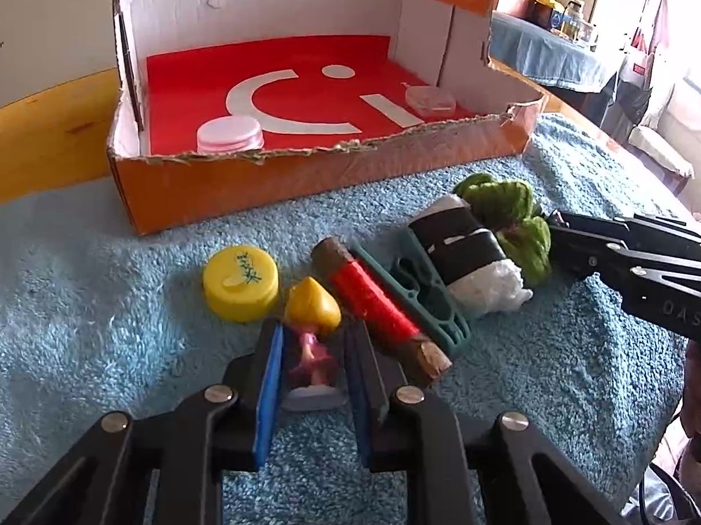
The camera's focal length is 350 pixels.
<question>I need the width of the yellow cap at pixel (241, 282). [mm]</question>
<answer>29 mm</answer>
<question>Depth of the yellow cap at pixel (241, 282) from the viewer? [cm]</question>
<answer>12.5 cm</answer>
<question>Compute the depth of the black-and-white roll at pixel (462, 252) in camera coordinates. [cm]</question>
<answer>13.7 cm</answer>
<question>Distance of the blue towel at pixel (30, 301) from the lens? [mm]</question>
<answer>120 mm</answer>
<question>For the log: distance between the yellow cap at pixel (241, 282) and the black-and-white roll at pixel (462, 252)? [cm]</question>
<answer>9.0 cm</answer>
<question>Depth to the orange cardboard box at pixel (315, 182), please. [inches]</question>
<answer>6.7 in</answer>
